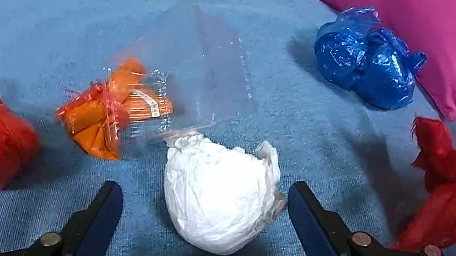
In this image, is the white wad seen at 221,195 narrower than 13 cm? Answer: yes
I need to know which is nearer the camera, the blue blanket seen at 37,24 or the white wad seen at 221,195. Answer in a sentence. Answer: From the camera's viewpoint, the closer of the blue blanket seen at 37,24 and the white wad seen at 221,195 is the white wad.
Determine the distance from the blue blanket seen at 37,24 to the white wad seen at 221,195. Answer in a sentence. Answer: A straight line from the blue blanket seen at 37,24 to the white wad seen at 221,195 would be 26.6 cm long.
